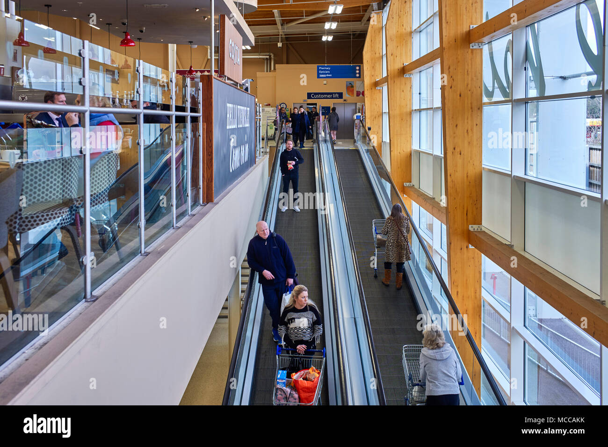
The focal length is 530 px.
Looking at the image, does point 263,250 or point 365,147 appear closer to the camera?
point 263,250

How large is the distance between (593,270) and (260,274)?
467cm

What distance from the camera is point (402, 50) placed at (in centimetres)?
2027

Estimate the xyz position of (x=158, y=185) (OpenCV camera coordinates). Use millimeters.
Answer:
(-1523, -398, 5508)

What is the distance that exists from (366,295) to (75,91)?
701 centimetres

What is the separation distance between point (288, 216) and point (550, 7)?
730 cm

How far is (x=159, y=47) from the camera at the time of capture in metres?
28.8

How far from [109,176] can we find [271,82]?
106ft

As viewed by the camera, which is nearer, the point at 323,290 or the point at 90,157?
the point at 90,157

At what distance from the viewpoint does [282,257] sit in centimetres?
809

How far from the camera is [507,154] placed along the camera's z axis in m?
10.6

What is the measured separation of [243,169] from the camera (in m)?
12.6

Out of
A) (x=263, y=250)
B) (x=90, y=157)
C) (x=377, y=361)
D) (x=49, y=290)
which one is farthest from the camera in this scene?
(x=263, y=250)

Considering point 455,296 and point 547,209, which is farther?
point 455,296

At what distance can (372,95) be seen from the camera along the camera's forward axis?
28.8m

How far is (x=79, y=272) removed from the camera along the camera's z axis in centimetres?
353

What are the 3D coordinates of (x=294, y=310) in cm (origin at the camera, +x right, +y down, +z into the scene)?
(-12, 111, 673)

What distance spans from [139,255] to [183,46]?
30.8 metres

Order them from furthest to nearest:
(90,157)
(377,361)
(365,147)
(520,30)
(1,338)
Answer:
1. (365,147)
2. (520,30)
3. (377,361)
4. (90,157)
5. (1,338)

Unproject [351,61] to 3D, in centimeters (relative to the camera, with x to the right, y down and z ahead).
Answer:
(353, -1217, 3956)

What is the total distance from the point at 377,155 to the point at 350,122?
20313 millimetres

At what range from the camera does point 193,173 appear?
7391 millimetres

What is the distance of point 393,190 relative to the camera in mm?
11773
